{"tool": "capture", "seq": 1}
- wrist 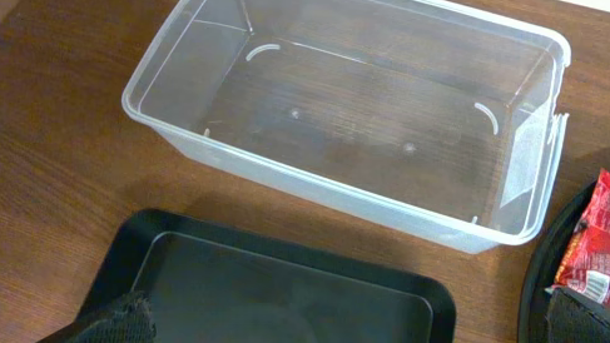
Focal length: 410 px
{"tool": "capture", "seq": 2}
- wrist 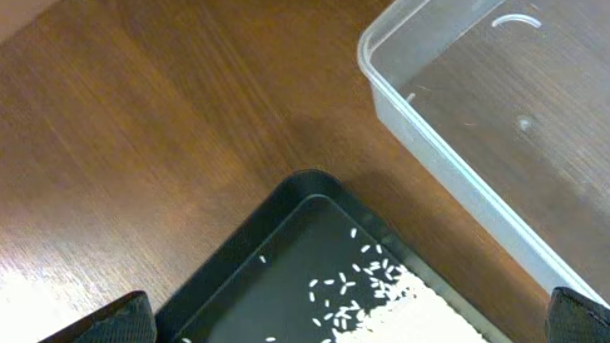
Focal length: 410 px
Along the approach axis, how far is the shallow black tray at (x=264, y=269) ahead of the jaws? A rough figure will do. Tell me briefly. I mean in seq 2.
Looks like 6 inches.
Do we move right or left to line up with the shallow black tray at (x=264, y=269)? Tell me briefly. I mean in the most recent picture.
Easy: left.
